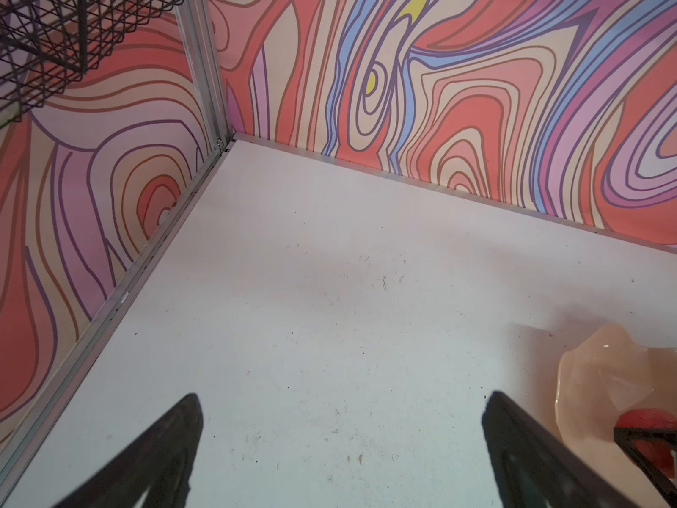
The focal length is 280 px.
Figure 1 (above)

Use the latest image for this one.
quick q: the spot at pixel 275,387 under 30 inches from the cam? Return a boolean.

True

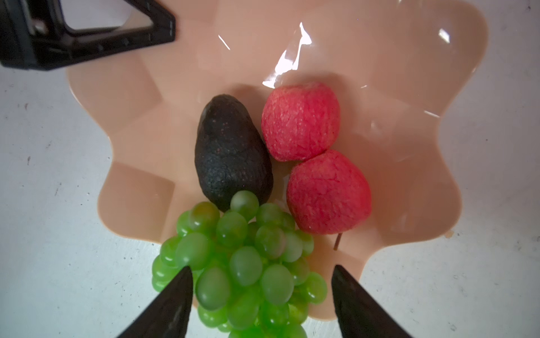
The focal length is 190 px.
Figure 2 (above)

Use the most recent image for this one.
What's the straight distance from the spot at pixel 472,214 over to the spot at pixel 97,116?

12.5 inches

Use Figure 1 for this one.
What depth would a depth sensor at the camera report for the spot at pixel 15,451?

11.8 inches

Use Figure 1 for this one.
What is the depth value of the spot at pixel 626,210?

20.7 inches

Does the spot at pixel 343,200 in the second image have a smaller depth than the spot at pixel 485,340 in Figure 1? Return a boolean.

True

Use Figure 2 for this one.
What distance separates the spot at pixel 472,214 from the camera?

6.4 inches

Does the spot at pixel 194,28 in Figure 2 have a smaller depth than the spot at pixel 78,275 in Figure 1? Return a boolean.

True

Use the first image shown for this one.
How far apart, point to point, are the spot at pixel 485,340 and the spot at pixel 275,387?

11.1 inches

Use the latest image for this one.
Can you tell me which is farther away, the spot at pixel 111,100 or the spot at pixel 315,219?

The spot at pixel 111,100

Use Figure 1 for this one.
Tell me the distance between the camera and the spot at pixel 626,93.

15.5 inches

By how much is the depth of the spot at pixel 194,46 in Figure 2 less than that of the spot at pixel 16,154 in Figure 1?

3.6 inches

